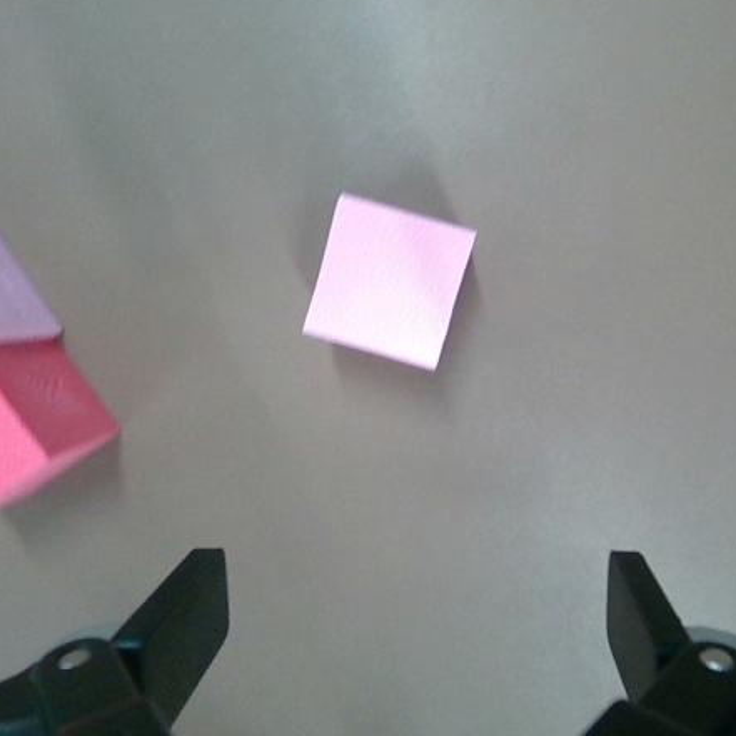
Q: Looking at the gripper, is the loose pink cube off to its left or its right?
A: left
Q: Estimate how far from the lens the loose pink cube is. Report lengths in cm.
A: 27 cm
